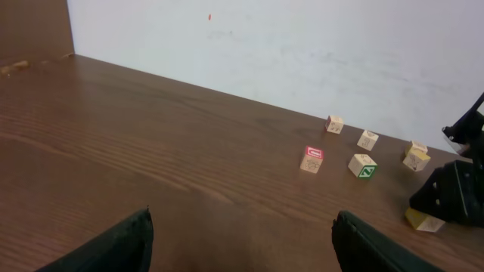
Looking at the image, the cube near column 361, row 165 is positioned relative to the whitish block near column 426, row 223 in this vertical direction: up.
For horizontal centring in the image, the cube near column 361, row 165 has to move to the left.
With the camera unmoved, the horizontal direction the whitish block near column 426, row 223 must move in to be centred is left.
